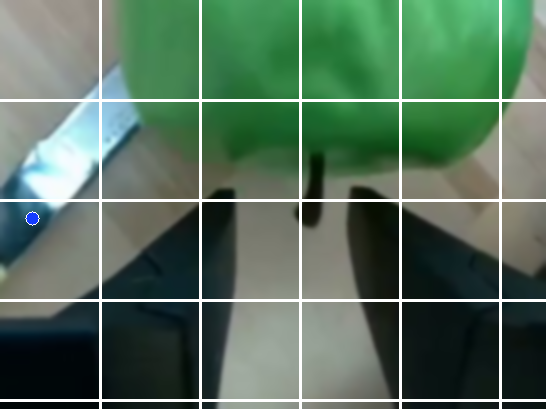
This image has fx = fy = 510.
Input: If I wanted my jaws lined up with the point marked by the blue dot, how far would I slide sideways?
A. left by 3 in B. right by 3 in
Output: A
